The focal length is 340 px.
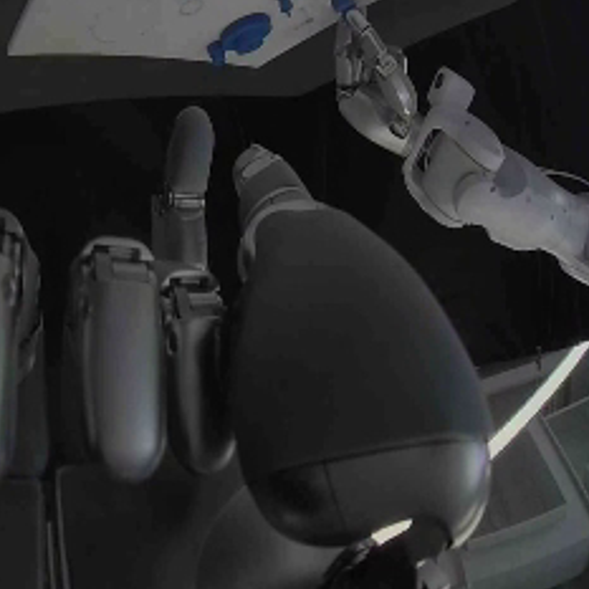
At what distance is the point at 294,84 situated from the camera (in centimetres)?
69.4

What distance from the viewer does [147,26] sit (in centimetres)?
23.7

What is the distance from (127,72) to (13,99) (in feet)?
0.420

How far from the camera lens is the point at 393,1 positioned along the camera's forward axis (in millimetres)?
402

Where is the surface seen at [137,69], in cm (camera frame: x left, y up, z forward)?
(17.0, 19.9, 31.4)

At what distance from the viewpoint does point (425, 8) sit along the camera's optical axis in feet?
1.559

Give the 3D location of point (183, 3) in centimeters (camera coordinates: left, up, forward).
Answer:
(8.7, 19.3, 22.8)

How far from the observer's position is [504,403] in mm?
2743

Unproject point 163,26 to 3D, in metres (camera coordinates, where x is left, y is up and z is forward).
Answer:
(0.113, 0.192, 0.249)

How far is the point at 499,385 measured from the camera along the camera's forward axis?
274.7 centimetres

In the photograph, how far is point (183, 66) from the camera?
366mm

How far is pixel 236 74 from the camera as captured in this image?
0.478 metres

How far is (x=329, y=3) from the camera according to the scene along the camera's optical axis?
33.0 centimetres
